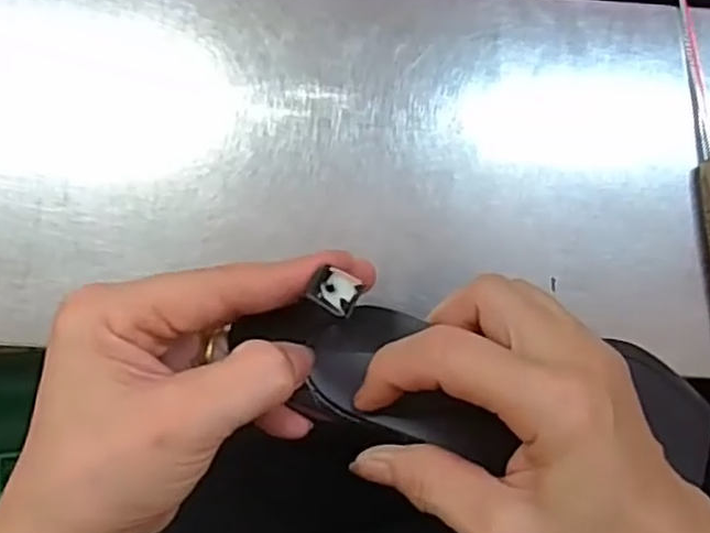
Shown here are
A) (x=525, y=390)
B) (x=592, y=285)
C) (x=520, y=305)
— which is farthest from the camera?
(x=592, y=285)

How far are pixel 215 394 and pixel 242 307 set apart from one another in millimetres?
33

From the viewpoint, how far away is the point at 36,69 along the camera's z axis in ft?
1.336

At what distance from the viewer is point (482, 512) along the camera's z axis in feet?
0.803

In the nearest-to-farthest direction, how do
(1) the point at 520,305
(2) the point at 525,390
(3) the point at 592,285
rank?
(2) the point at 525,390 < (1) the point at 520,305 < (3) the point at 592,285

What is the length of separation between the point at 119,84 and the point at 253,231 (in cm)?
10.2

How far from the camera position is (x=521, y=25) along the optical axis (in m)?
0.388

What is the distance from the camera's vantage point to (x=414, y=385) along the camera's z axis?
24.4 centimetres

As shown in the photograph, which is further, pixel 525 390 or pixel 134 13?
pixel 134 13

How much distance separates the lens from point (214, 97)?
39.9cm

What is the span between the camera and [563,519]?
9.09 inches

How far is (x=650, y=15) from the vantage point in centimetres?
38.1

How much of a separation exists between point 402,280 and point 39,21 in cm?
22.7

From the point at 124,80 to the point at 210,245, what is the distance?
95mm

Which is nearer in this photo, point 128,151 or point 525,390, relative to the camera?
point 525,390

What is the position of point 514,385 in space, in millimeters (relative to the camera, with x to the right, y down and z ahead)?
(51, 38, 232)

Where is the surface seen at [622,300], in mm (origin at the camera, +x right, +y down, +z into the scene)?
(139, 17, 371)

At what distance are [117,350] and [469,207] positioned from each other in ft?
0.652

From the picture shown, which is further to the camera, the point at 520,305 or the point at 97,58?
the point at 97,58

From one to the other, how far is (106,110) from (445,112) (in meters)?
0.173

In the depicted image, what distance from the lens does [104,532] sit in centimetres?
24.2

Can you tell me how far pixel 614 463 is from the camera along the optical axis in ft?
0.753

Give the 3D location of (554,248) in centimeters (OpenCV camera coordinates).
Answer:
(10.4, -0.9, 37.7)
